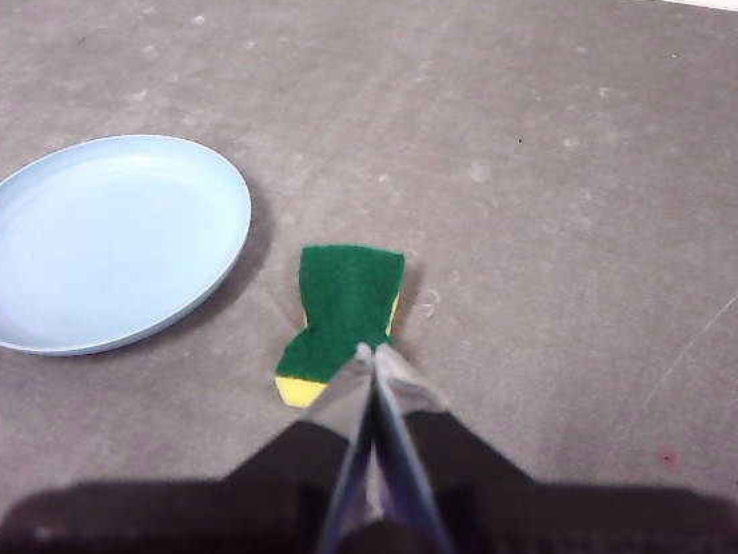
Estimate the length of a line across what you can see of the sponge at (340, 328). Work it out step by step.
Physical size ≈ 5.1 cm
Endpoints: (306, 321), (389, 339)
Size in pixels = √((389 − 306)² + (339 − 321)²) = 85 px
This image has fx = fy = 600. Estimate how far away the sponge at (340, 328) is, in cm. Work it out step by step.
Distance from the camera = focal length × physical size / size in pixels = 600 × 5.1 / 85 = 36.0 cm
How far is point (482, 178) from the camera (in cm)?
47.2
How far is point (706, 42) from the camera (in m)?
0.59
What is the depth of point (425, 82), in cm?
56.1
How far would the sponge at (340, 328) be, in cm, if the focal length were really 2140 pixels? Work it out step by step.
Distance from the camera = focal length × physical size / size in pixels = 2140 × 5.1 / 85 = 128.4 cm
